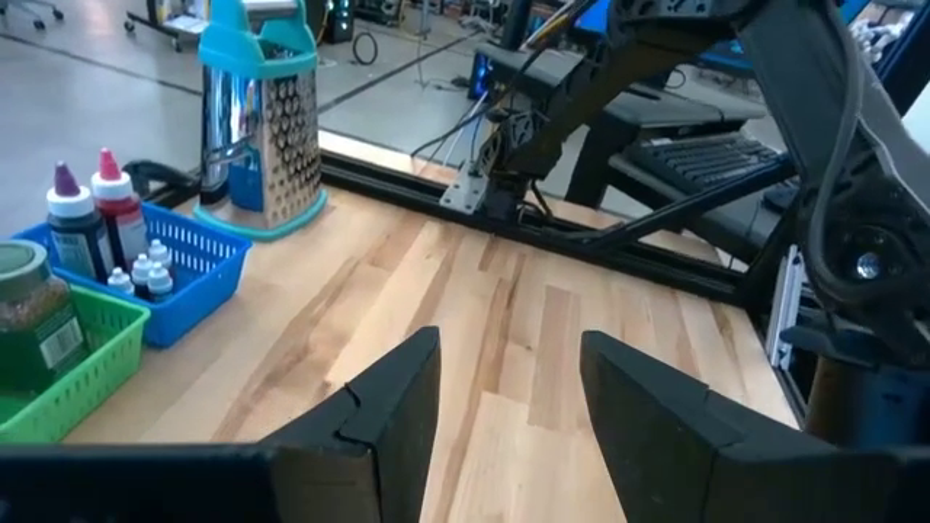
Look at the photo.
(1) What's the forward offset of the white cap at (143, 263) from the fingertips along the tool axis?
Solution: 0.277 m
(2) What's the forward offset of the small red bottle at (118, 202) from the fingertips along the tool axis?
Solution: 0.298 m
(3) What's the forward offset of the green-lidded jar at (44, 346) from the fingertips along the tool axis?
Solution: 0.170 m
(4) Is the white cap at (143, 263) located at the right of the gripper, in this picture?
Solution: no
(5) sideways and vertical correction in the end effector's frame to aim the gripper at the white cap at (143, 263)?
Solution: left 0.290 m, down 0.079 m
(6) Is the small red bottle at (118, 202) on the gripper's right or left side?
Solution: left
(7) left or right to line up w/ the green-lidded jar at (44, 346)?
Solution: left
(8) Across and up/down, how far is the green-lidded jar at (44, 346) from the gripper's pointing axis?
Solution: left 0.288 m, down 0.098 m
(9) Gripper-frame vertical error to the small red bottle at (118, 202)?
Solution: down 0.030 m
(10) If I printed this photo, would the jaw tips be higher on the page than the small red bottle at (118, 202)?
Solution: no
